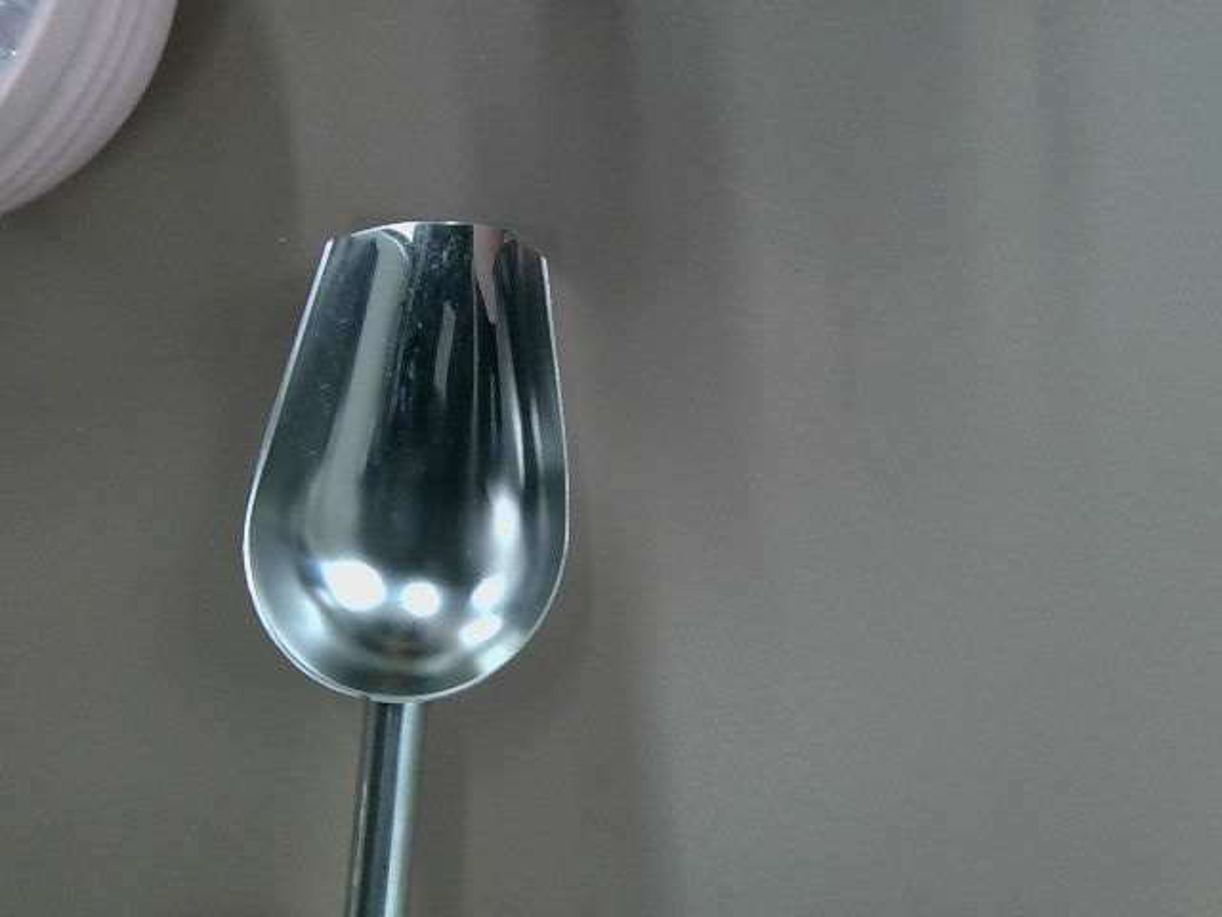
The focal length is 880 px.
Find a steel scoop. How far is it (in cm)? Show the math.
Position in the image: (409, 507)
Opposite edges: (247, 569), (560, 569)
Size in the image = 560 - 247 = 313 px
Real size ≈ 9.3 cm
Distance = focal length · real size / size in the image = 880 · 9.3 / 313 = 26.1 cm
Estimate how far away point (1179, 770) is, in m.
0.281
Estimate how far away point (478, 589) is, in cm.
27.0
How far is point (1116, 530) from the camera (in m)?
0.277
